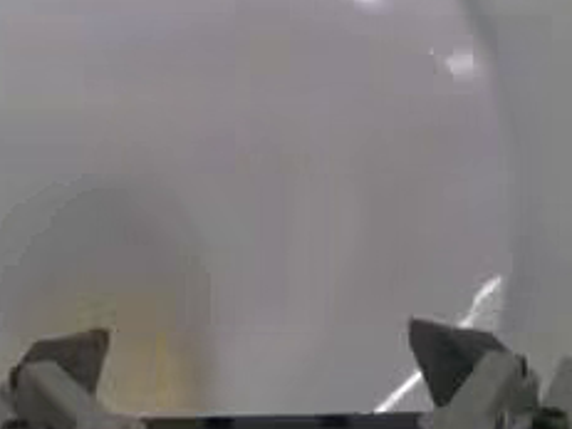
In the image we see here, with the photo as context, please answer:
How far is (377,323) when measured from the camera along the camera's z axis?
356mm

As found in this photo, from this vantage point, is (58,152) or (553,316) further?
(553,316)

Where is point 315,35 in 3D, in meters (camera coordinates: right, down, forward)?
(0.013, -0.078, 0.354)

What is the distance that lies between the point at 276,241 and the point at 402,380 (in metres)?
0.080

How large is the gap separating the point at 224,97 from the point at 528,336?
17.3cm

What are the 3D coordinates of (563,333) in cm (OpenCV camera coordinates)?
(12.5, 5.3, 38.1)

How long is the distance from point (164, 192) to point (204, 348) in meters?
0.067

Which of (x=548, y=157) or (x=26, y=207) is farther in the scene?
(x=548, y=157)

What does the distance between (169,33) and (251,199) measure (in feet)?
0.257

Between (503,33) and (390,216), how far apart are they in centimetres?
10.4

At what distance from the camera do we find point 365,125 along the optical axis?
35.8 centimetres

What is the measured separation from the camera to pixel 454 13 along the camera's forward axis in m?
0.363

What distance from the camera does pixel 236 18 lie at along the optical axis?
0.347 m

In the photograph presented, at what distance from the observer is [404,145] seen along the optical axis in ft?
1.182

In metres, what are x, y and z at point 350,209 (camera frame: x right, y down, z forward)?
(0.027, -0.003, 0.356)

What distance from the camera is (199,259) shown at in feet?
1.120

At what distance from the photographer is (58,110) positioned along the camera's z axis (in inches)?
12.95

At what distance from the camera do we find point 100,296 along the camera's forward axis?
331mm

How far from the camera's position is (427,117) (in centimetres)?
36.1

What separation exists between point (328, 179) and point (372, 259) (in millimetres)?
39
